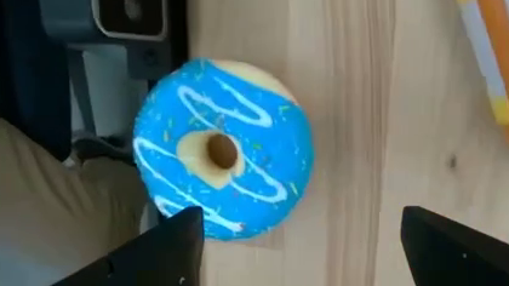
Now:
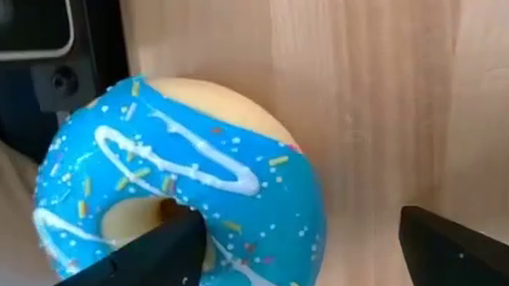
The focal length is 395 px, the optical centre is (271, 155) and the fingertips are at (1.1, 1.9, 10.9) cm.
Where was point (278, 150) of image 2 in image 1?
[284, 102]
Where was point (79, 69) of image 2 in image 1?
[161, 51]
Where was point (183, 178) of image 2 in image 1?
[228, 117]
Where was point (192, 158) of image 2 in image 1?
[234, 105]
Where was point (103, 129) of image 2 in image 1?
[183, 87]
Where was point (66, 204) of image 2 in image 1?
[155, 133]
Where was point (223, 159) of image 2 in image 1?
[252, 105]
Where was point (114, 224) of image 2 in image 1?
[183, 148]
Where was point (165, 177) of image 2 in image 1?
[218, 116]
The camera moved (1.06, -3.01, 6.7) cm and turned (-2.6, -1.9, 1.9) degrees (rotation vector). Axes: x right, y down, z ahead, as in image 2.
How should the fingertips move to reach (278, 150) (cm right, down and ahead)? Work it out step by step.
Same point in image 1: (284, 102)
Lens distortion: small
Without the rotation = (284, 102) rotated by (2.6, 1.9, -1.9) degrees = (295, 83)
Disparity in y = 83 - 150 = -67 px
Pixels from centre = 83 - 155 = -72 px
Depth = (focal length * move down - pixels from centre * move ahead) / disparity = (395 * (-3.01) - (-72) * 6.7) / (-67) = (-1188.95 - (-482.4)) / (-67) = -706.55 / (-67) = 10.5 cm
Right of the camera = (x - centre x) * depth / focal length = (278 - 271) * 10.5 / 395 = 0.2 cm
Down from the camera = (y - centre y) * depth / focal length = (150 - 155) * 10.5 / 395 = -0.1 cm
From the fingertips = (right, down, depth) - fingertips = (0.2, -0.1, 10.5) - (1.1, 1.9, 10.9) = (-0.9, -2.0, -0.4) cm
If I closed now, would that point be between the fingertips? no
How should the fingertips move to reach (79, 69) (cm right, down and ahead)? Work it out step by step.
Same point in image 1: (161, 51)
Lens distortion: small
Without the rotation = (161, 51) rotated by (2.6, 1.9, -1.9) degrees = (170, 36)
Disparity in x = 170 - 79 = 91 px
Pixels from centre = 170 - 271 = -101 px
Depth = (focal length * move right - pixels from centre * move ahead) / disparity = (395 * 1.06 - (-101) * 6.7) / 91 = (418.7 - (-676.7)) / 91 = 1095.4 / 91 = 12.0 cm
Right of the camera = (x - centre x) * depth / focal length = (79 - 271) * 12.0 / 395 = -5.8 cm
Down from the camera = (y - centre y) * depth / focal length = (69 - 155) * 12.0 / 395 = -2.6 cm
From the fingertips = (right, down, depth) - fingertips = (-5.8, -2.6, 12.0) - (1.1, 1.9, 10.9) = (-6.9, -4.5, 1.1) cm
If I closed now, would that point be between the fingertips? no
